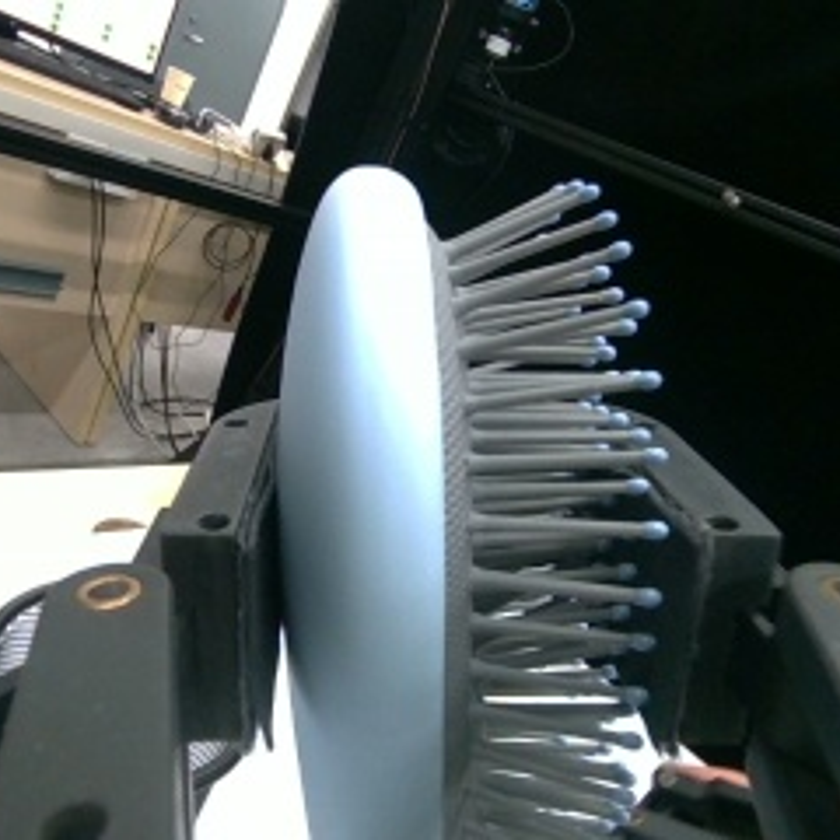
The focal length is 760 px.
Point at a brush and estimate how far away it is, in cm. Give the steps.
Position in the image: (463, 456)
Edge pixels: (281, 504), (624, 504)
Span in pixels = 624 - 281 = 343 px
Real span ≈ 4.0 cm
Depth = focal length × real span / span in pixels = 760 × 4.0 / 343 = 8.9 cm
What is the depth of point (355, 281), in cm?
8.3
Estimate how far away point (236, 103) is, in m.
4.647
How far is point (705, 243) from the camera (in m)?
1.171
